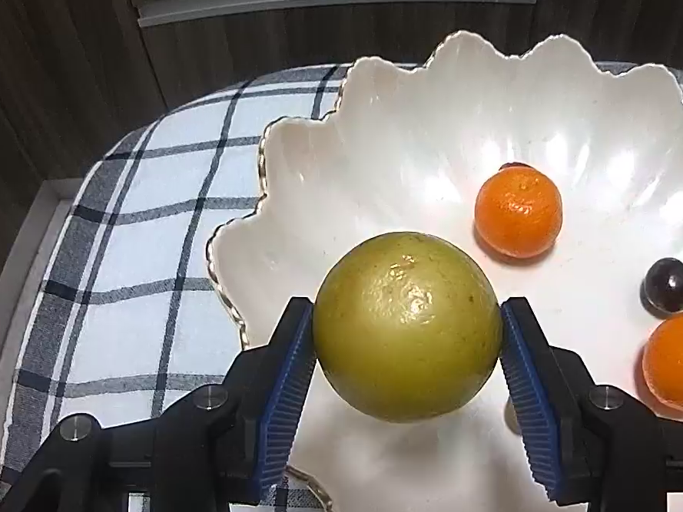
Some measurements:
Distance between the scalloped bowl at (575, 97) and the green fruit at (407, 327) please
Tell me briefly.
Answer: About 8.5 inches apart.
How far is the green fruit at (407, 327) from me, looking through this camera? Answer in a sentence.
Answer: That's 3.8 inches.
In the real world, how wide is the green fruit at (407, 327)? Tell me briefly.
Answer: About 1.7 inches, judging by the image.
